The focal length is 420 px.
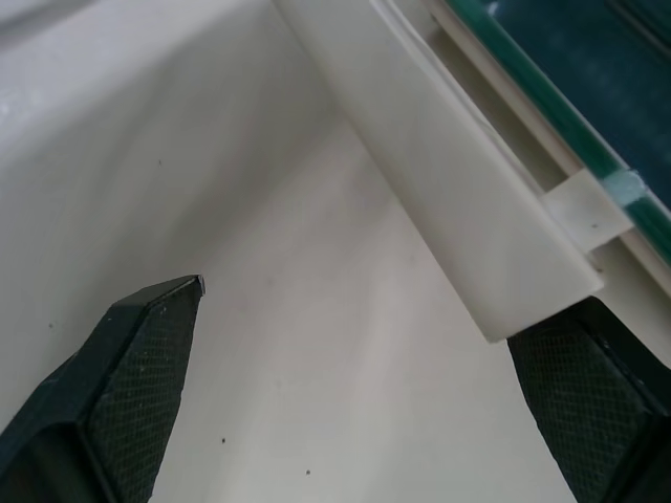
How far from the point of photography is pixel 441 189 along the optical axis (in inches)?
3.03

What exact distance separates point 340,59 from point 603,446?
3.41 inches

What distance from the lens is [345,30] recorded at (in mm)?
88

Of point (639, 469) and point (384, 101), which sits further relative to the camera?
point (384, 101)

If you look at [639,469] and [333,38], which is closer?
[639,469]

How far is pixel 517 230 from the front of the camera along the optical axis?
0.069 metres

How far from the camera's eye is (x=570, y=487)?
0.240 ft

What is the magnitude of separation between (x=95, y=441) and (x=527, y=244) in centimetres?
7.2

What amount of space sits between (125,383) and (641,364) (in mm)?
79

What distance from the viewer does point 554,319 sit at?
7.6 centimetres

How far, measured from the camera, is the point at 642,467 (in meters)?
0.060

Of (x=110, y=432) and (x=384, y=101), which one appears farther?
(x=384, y=101)

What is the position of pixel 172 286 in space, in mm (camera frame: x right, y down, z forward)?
(-32, 7, 84)

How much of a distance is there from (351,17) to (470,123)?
3.6 cm

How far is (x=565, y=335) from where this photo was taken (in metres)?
0.073

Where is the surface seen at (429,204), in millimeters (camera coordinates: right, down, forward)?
(19, -9, 79)

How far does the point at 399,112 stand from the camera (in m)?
0.081

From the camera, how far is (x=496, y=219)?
0.234 feet

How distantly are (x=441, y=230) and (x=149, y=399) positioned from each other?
0.199 ft

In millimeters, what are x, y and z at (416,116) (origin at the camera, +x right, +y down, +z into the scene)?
(17, -26, 79)
